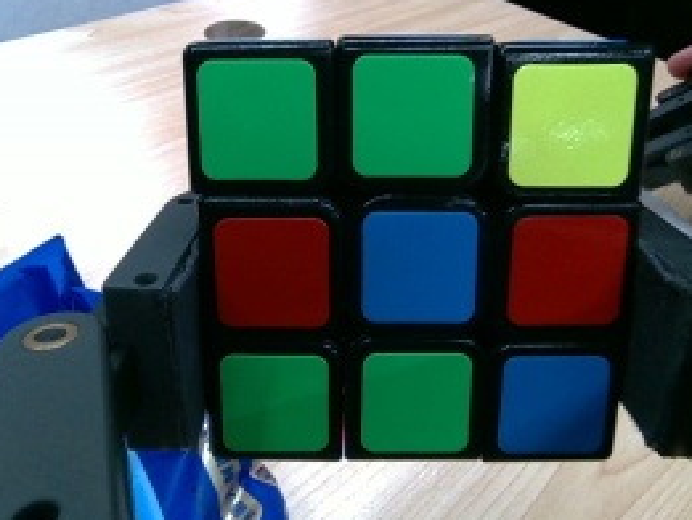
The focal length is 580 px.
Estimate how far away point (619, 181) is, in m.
0.075
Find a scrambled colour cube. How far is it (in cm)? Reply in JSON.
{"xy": [414, 248], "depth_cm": 7.6}
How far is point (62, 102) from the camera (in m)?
0.371
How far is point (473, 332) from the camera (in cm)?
7.9
